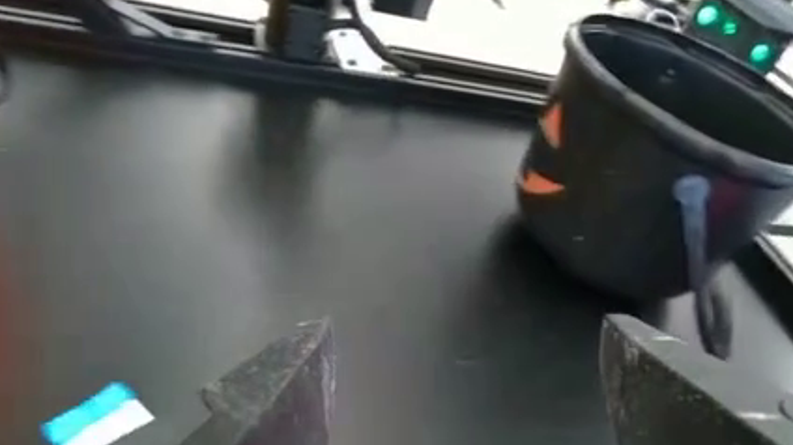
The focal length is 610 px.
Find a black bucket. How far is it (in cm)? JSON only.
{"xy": [676, 156], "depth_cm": 31.5}
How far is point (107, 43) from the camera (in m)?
0.443
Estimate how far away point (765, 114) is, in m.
0.415
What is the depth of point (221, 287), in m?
0.323
